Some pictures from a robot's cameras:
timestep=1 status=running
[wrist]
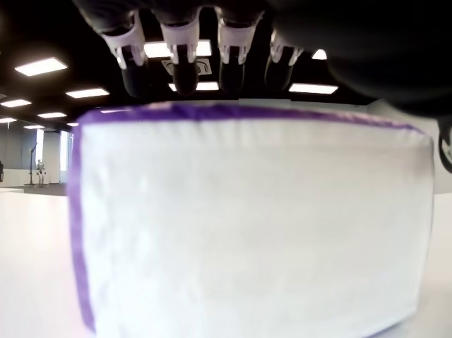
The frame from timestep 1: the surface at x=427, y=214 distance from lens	72 mm
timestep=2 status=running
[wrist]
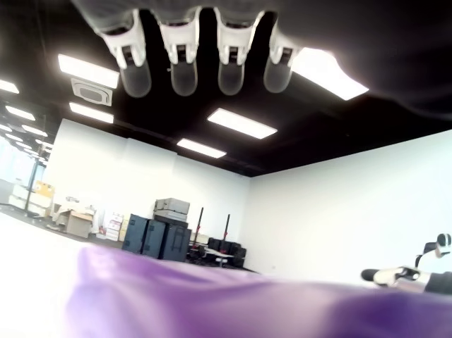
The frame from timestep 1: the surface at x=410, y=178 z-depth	69 mm
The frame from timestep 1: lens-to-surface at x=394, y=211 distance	68 mm
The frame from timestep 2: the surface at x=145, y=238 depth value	4590 mm
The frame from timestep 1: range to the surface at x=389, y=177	67 mm
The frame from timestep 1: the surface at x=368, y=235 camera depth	66 mm
